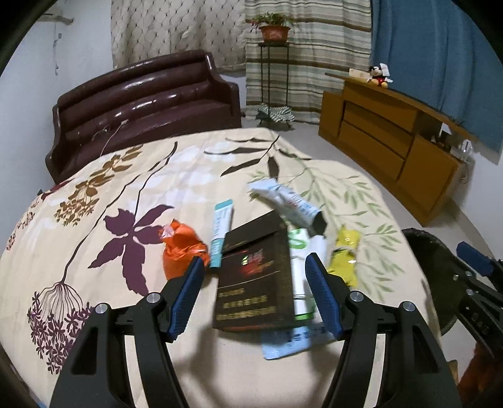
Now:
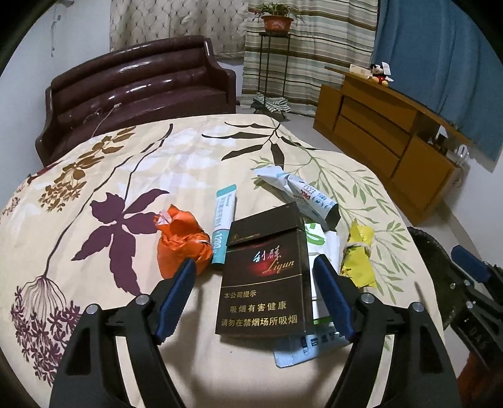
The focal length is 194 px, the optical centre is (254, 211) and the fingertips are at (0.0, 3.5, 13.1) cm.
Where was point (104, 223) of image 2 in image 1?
[117, 236]
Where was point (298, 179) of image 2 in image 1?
[288, 191]
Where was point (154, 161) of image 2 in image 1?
[160, 179]
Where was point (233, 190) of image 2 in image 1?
[229, 204]
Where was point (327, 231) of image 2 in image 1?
[313, 236]
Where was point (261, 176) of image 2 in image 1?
[255, 190]
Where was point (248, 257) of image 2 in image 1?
[239, 260]
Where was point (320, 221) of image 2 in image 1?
[307, 227]
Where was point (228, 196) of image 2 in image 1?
[225, 209]
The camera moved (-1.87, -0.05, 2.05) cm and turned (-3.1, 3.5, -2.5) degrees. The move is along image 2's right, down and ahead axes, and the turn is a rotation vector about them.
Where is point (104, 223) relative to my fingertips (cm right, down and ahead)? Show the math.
In image 1: (117, 236)
Lens distortion: too large to triangulate
Depth by eye ≈ 15.9 cm
Right of the camera ≈ -15.9 cm
Down from the camera ≈ 1.4 cm
From the fingertips = (right, down, depth) - fingertips = (-15.9, 1.4, 15.9) - (0.0, 3.5, 13.1) = (-15.9, -2.1, 2.8) cm
Between the fingers? no
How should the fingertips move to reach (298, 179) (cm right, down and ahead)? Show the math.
In image 1: (288, 191)
Lens distortion: small
Without the rotation = (288, 191) rotated by (3.1, -3.5, 2.5) degrees = (277, 182)
Disparity in x = 277 - 298 = -21 px
Pixels from centre = 277 - 254 = 23 px
Depth = (focal length * move right - pixels from centre * move ahead) / disparity = (194 * (-1.87) - 23 * 2.05) / (-21) = (-362.78 - 47.15) / (-21) = -409.93 / (-21) = 19.5 cm
Right of the camera ≈ 4.6 cm
Down from the camera ≈ -3.2 cm
From the fingertips = (right, down, depth) - fingertips = (4.6, -3.2, 19.5) - (0.0, 3.5, 13.1) = (4.6, -6.7, 6.4) cm
Between the fingers? no
